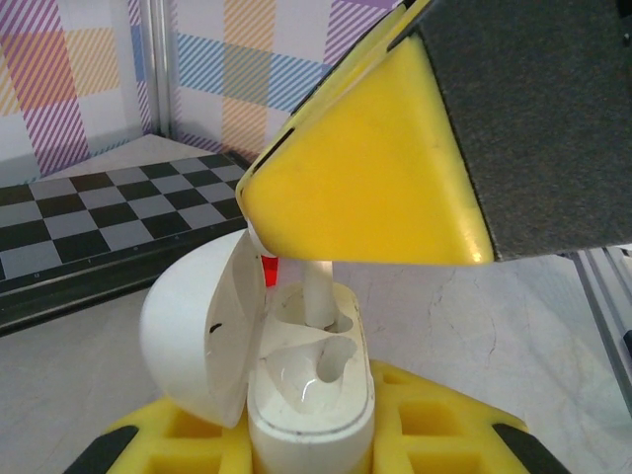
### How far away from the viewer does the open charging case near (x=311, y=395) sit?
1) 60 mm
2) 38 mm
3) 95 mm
1

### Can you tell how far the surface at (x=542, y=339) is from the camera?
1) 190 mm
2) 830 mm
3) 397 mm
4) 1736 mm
3

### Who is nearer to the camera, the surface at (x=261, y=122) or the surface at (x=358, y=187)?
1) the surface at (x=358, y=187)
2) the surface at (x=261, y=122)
1

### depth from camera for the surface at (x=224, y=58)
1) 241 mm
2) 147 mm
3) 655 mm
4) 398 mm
3

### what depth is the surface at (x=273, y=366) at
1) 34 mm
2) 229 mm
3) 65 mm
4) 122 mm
3

